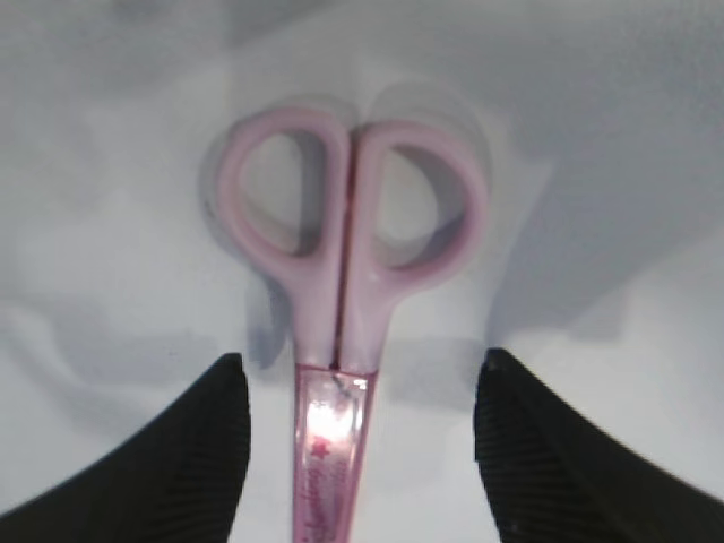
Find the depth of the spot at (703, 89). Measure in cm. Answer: approximately 9.6cm
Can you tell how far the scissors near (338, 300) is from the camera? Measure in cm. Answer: approximately 11.0cm
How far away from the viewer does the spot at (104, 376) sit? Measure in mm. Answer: approximately 132mm
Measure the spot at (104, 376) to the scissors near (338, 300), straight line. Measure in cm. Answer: approximately 6.4cm
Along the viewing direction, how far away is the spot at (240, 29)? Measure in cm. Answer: approximately 10.0cm
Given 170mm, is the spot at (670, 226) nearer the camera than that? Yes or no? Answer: yes
